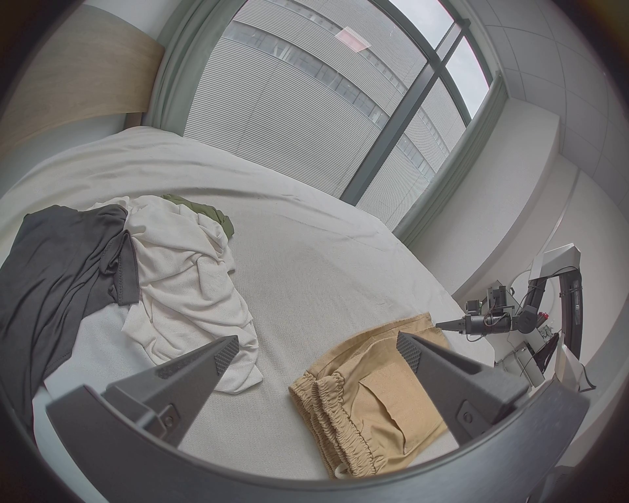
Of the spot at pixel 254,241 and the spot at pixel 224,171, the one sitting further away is the spot at pixel 224,171.
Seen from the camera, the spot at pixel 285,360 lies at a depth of 19 cm.
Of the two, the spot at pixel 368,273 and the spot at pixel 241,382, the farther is the spot at pixel 368,273.
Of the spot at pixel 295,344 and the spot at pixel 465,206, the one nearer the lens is the spot at pixel 295,344.
